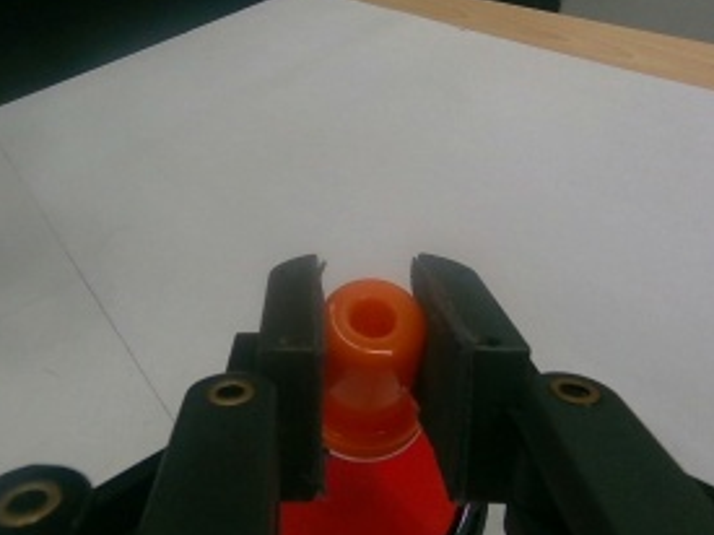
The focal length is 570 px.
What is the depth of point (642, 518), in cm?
4.9
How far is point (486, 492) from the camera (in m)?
0.08
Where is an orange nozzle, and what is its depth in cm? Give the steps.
Position in the image: (375, 315)
Edge pixels: (370, 459), (377, 282)
Span in pixels = √((377 − 370)² + (459 − 282)²) = 177 px
Physical span ≈ 3.0 cm
Distance = focal length × physical span ÷ span in pixels = 570 × 3.0 ÷ 177 = 9.7 cm
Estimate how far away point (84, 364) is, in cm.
21.2
